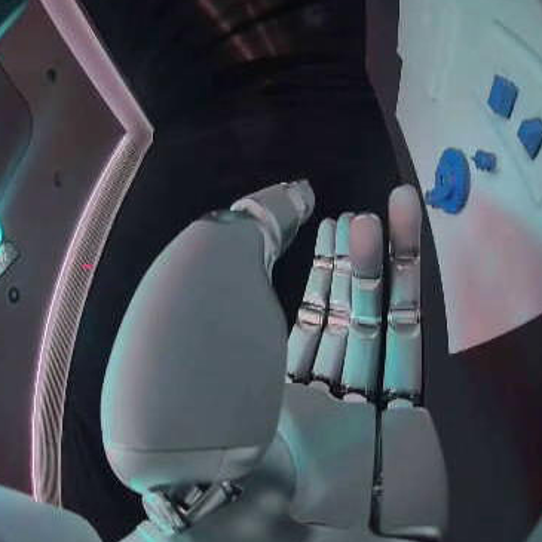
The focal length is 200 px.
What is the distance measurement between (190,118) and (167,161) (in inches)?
14.02

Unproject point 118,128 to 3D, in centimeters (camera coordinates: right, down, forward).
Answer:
(-119.2, -88.5, 113.1)

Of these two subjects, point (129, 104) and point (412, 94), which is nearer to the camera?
point (412, 94)

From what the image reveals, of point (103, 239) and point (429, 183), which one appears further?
point (103, 239)

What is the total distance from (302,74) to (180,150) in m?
0.903

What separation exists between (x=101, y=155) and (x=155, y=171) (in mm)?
466

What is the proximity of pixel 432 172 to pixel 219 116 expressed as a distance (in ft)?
4.368

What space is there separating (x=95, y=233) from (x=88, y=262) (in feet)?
0.558

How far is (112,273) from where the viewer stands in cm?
104.8

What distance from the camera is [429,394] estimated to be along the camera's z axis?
228mm

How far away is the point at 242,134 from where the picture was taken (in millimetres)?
1028

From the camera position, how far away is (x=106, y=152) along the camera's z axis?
108.2 centimetres

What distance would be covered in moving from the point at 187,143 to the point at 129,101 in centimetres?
74.4

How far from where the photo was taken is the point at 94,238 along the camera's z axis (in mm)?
1085

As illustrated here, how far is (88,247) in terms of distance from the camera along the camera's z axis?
3.460ft

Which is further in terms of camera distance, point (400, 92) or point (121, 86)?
point (121, 86)

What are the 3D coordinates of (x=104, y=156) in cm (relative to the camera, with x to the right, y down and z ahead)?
(-123.2, -67.2, 108.0)

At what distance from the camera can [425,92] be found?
0.181 metres

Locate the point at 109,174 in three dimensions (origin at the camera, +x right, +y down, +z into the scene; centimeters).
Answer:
(-119.9, -56.6, 112.5)

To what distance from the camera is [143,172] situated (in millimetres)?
1261

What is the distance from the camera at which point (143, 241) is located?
40.32 inches
